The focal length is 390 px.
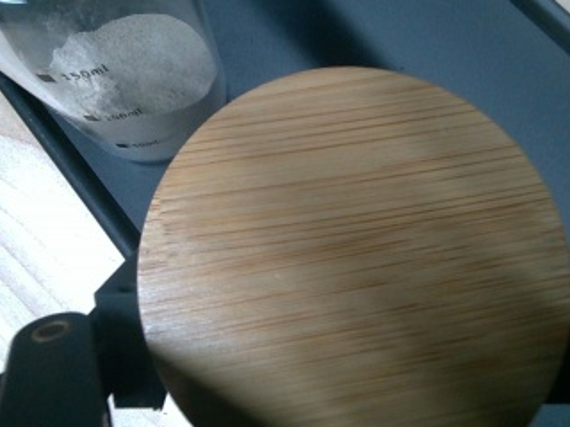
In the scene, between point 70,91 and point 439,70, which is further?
point 439,70

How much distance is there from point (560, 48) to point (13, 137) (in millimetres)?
243

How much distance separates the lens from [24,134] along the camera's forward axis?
0.175 metres

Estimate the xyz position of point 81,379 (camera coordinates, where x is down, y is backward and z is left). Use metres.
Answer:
(0.024, -0.057, 0.030)

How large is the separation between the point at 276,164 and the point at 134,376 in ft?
0.168

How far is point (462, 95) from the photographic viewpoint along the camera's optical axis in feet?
0.521

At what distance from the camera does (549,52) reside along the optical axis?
16.1 centimetres

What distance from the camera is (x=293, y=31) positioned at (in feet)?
0.550

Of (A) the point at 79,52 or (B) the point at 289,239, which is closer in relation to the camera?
(B) the point at 289,239

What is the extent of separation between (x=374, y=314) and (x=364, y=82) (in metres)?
0.035

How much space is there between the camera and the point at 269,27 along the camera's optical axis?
0.169 meters

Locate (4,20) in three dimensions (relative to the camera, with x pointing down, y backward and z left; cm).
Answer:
(-3.8, -7.6, 5.5)

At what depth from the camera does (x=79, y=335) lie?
0.225 feet

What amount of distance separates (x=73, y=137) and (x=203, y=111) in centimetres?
6.0

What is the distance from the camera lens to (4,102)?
179mm

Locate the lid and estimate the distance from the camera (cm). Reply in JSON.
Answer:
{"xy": [353, 248], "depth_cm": 5.5}

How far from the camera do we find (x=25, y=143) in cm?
17.5

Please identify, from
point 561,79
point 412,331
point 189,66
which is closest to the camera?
point 412,331
